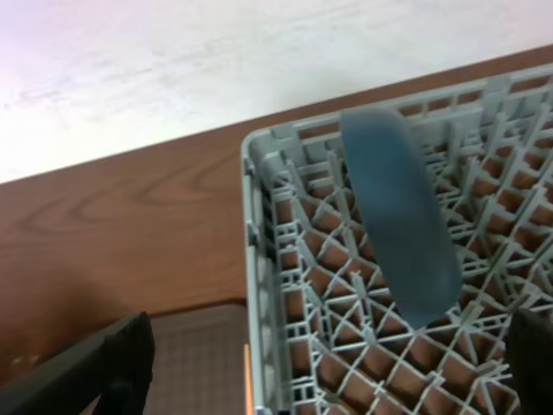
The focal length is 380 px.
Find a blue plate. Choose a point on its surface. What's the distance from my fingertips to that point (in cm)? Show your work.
Where the fingertips would meet: pixel (332, 342), depth ≈ 9.5 cm
Blue plate: pixel (401, 219), depth ≈ 24.2 cm
Ahead = object depth − fingertip depth = 24.2 − 9.5 = 14.7 cm
Right of the fingertips ≈ 4.5 cm
Down from the fingertips ≈ -2.6 cm
Total distance = √(ahead² + right² + down²) = √(14.7² + 4.5² + (-2.6)²) = 15.6 cm
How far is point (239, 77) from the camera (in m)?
0.564
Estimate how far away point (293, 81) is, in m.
0.589
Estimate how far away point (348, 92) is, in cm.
62.8
